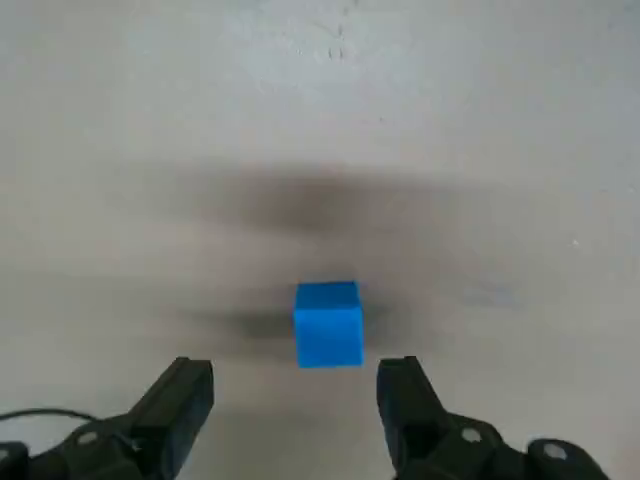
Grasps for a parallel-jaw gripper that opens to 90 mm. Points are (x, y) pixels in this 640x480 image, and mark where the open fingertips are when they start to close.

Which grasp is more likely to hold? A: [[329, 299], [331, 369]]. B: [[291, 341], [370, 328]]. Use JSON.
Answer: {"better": "B", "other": "finger_hits_object"}

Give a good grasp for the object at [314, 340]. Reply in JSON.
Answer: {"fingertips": [[278, 315], [378, 313]]}

